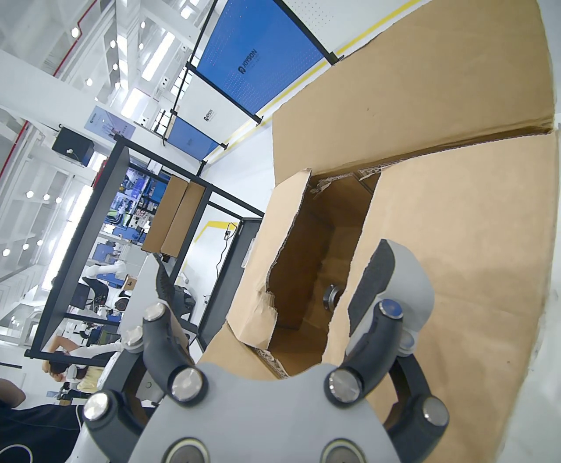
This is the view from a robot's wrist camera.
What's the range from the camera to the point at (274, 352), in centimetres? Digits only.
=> 27.1
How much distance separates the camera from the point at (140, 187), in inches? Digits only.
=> 120.1
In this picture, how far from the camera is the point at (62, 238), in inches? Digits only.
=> 135.3
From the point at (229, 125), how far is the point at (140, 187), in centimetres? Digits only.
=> 161.5
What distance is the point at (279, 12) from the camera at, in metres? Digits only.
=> 1.451
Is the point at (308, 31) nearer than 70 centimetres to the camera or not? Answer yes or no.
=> No.
